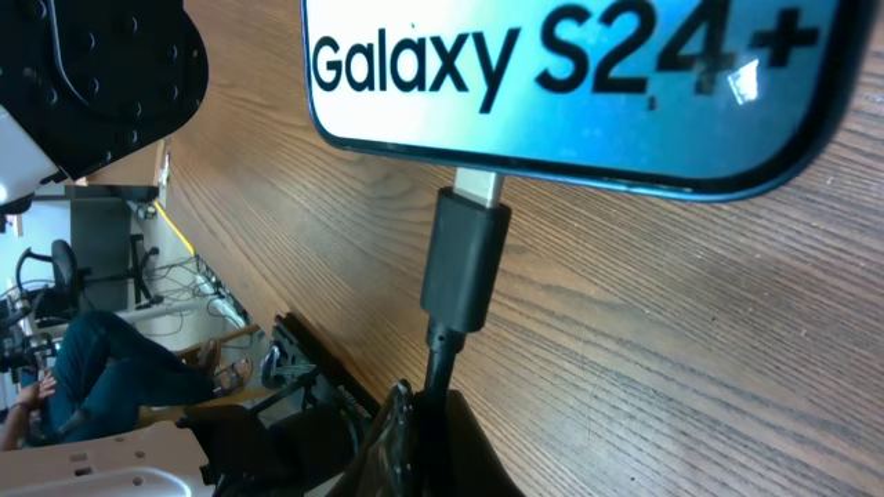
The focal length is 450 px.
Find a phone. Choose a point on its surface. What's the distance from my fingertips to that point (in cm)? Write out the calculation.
Where the fingertips would meet: pixel (437, 411), depth ≈ 9.5 cm
Phone: pixel (670, 98), depth ≈ 4.3 cm
Forward = object depth − fingertip depth = 4.3 − 9.5 = -5.2 cm
Right of the fingertips ≈ 2.3 cm
Down from the fingertips ≈ -4.9 cm
Total distance = √(forward² + right² + down²) = √((-5.2)² + 2.3² + (-4.9)²) = 7.5 cm
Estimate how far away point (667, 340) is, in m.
0.245
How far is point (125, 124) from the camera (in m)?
0.158
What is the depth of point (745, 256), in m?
0.219
